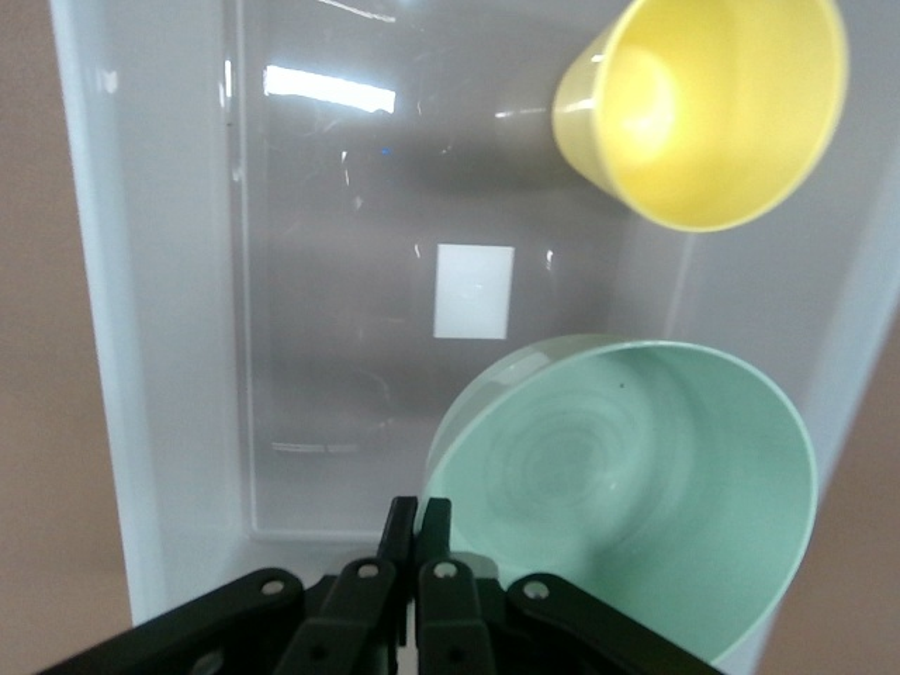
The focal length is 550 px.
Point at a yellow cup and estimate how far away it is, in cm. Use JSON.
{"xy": [703, 106], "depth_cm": 22.1}
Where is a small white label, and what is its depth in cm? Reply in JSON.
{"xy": [473, 291], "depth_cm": 26.1}
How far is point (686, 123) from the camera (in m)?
0.23
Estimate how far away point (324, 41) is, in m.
0.22
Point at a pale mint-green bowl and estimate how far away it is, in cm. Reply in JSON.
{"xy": [634, 494], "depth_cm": 20.2}
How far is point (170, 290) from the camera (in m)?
0.24
